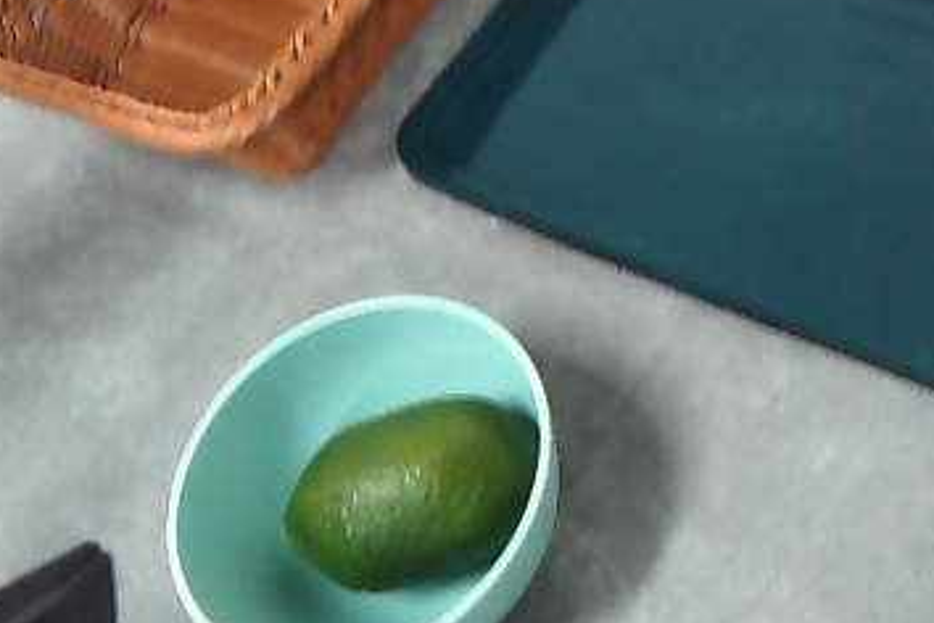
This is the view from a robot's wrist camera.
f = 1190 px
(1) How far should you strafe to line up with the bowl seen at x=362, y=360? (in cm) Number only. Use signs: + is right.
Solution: -6.3
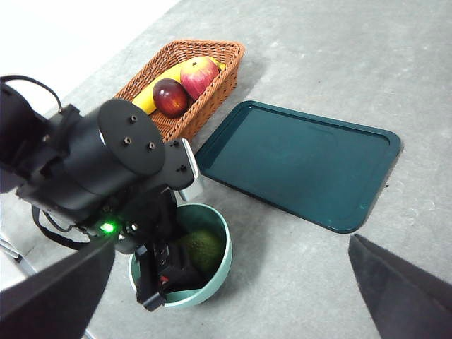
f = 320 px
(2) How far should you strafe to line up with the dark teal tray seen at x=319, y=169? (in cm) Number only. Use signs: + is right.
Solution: +11.7
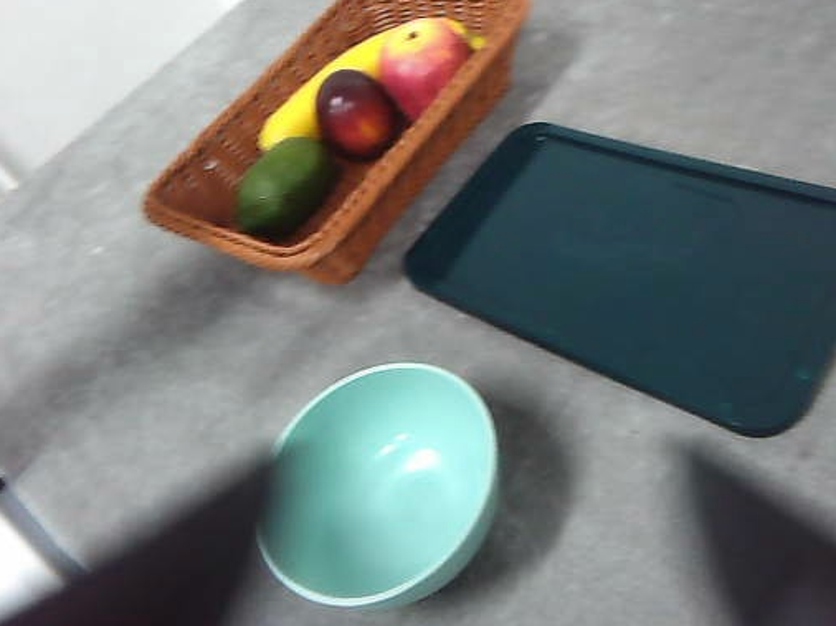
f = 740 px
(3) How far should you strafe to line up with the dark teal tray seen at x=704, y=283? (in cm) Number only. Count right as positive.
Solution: +12.7
